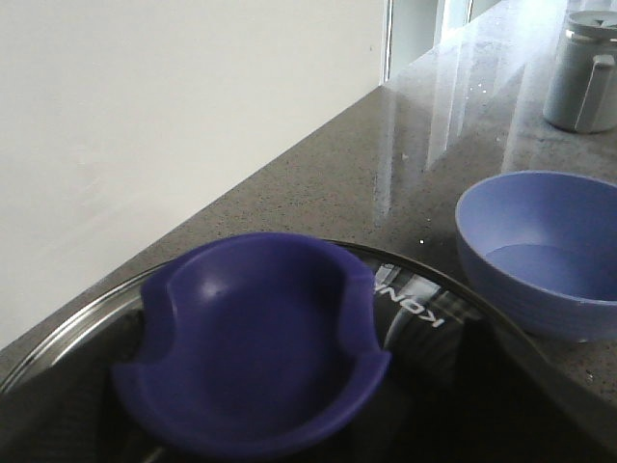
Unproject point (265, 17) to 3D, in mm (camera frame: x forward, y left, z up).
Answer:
(477, 43, 194)

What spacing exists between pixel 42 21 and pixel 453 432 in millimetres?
326

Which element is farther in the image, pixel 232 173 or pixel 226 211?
pixel 232 173

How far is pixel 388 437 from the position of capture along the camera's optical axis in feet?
0.578

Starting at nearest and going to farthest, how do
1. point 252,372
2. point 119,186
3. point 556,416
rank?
point 556,416 < point 252,372 < point 119,186

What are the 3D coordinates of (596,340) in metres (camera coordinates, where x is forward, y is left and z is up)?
(0.316, -0.189, -0.084)

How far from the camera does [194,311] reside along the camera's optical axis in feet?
0.369

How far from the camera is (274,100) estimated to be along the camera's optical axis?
0.524 metres

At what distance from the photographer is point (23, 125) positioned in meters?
0.312

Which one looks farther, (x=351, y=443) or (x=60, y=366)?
(x=351, y=443)

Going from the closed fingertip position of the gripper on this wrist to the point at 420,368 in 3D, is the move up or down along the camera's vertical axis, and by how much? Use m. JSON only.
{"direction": "down", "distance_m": 0.028}

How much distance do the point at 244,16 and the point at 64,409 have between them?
432 mm

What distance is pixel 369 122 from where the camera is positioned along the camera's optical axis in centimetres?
60.8

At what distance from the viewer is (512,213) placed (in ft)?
1.288

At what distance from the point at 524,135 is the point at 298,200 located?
29.5 cm

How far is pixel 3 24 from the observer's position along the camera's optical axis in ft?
0.938

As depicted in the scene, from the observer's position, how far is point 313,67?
57.2 cm

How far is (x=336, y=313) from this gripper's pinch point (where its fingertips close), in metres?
0.014

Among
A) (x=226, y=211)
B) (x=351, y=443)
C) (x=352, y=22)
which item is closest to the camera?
(x=351, y=443)

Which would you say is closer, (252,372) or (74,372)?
(74,372)

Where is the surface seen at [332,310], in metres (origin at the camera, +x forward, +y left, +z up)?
(0.111, -0.005, -0.023)

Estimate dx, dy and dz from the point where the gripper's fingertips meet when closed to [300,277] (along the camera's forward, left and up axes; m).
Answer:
(0.002, 0.002, 0.017)

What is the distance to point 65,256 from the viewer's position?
36.4 cm

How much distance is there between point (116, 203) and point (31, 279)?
8.2 cm

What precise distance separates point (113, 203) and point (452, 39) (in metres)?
0.733

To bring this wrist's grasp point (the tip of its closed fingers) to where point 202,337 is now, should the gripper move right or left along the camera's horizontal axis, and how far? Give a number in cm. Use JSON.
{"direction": "left", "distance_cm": 2.4}

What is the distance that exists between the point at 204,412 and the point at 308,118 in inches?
20.44
